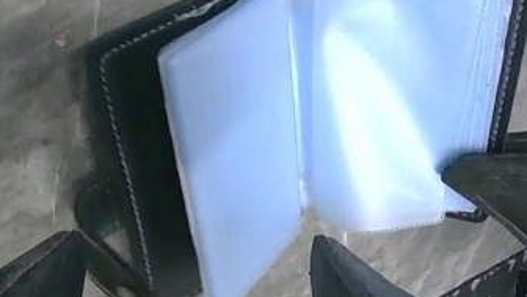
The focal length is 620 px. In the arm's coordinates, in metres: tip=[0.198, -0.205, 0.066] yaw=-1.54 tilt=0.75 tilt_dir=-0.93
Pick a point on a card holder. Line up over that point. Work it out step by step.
Card holder: at (333, 74)
Where the gripper would land: (142, 187)
Error right in the picture: about 0.068 m
Error up in the picture: about 0.022 m
Picture right, in the arm's axes = (cos(yaw), sin(yaw)) = (cos(-1.54), sin(-1.54)) = (0.031, -1.000)
Picture up, in the arm's axes = (-sin(yaw), cos(yaw)) = (1.000, 0.031)
Move = error right * picture right + error up * picture up = 0.068 * (0.031, -1.000) + 0.022 * (1.000, 0.031) = (0.024, -0.067) m
Target = tip + move = (0.198, -0.205) + (0.024, -0.067) = (0.222, -0.272) m
Distance to move = sqrt(0.024^2 + (-0.067)^2) = 0.071 m
Lined up before moving (within 0.02 m)? 0.071 >= 0.02, so no
